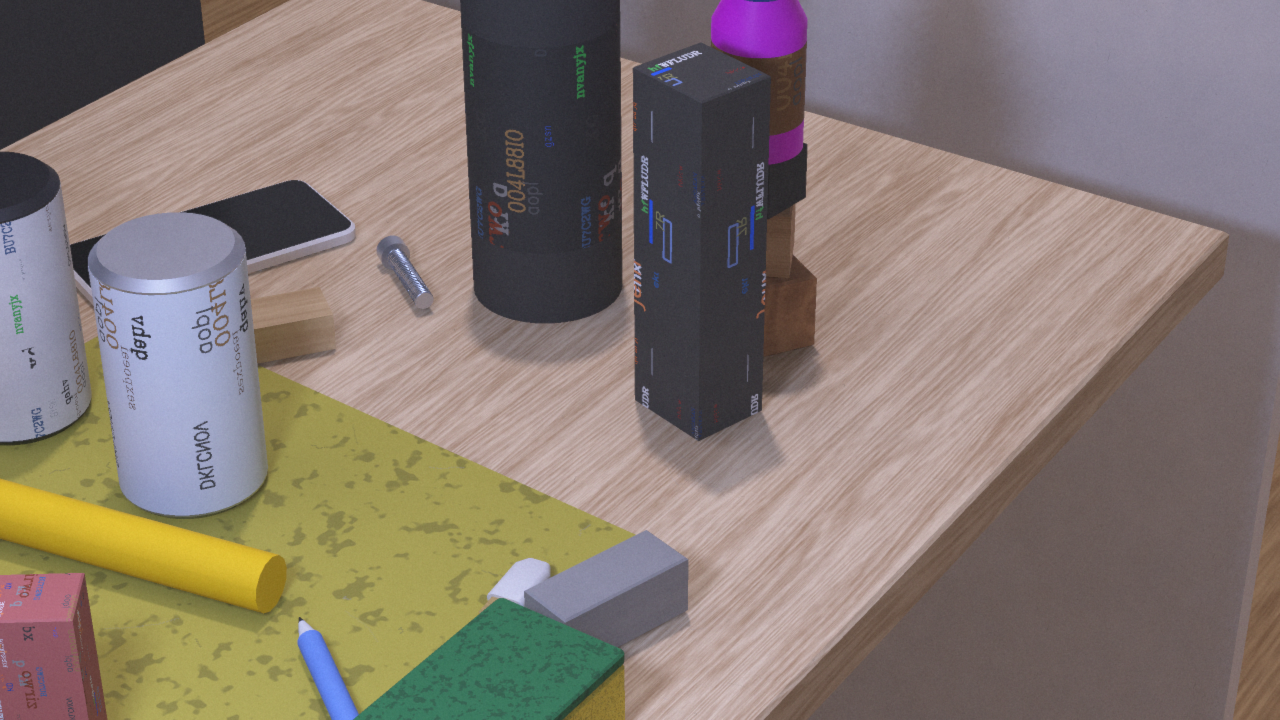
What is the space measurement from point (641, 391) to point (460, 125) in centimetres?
31.0

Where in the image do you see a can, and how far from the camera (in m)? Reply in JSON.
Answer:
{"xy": [179, 363], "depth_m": 1.032}

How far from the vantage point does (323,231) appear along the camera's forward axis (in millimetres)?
1283

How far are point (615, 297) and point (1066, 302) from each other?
227 mm

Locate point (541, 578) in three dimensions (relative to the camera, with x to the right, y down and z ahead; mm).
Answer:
(-41, 92, 1032)

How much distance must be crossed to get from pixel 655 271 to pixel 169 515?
9.50 inches

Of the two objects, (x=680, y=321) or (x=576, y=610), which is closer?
(x=576, y=610)

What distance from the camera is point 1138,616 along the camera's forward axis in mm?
1568

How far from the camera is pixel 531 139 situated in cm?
116.5

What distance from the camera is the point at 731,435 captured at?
1.14 meters

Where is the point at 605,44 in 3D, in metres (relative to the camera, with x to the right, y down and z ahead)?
(-0.016, -0.149, 1.156)

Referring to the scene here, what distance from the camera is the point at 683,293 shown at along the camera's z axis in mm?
1097

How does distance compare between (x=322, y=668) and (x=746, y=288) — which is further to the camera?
(x=746, y=288)

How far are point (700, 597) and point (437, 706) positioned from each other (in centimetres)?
15.6

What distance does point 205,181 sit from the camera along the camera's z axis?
4.422 feet

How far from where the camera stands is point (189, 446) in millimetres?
1055

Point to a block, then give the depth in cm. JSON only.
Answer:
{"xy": [617, 590], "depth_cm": 98.9}

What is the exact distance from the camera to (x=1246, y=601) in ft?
5.00

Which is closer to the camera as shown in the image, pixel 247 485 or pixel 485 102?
pixel 247 485
